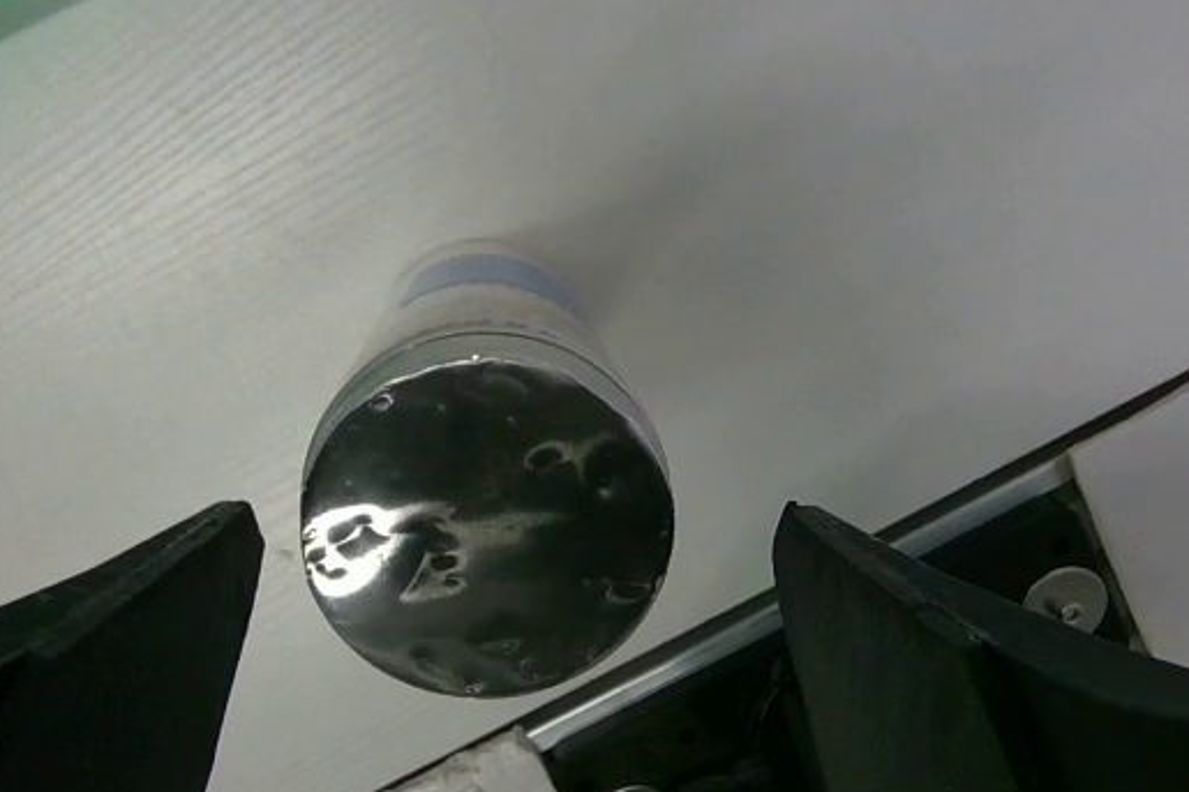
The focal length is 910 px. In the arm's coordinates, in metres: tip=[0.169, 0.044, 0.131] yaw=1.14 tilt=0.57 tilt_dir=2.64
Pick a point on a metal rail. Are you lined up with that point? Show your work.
Metal rail: at (977, 509)
Going straight down, the gripper lands at: (511, 525)
Gap right in the image ≈ 0.157 m
Gap up in the image ≈ -0.059 m
Image right, in the arm's axes = (cos(yaw), sin(yaw)) = (cos(1.14), sin(1.14)) = (0.418, 0.909)
Image up, in the arm's axes = (-sin(yaw), cos(yaw)) = (-0.909, 0.418)
Move = gap right × image right + gap up × image up = 0.157 × (0.418, 0.909) + (-0.059) × (-0.909, 0.418) = (0.119, 0.118) m
New position = tip + move = (0.169, 0.044) + (0.119, 0.118) = (0.288, 0.162) m
Length of the move = √(0.119² + 0.118²) = 0.168 m
Lined up (within 0.02 m)? 0.168 ≥ 0.02, so no
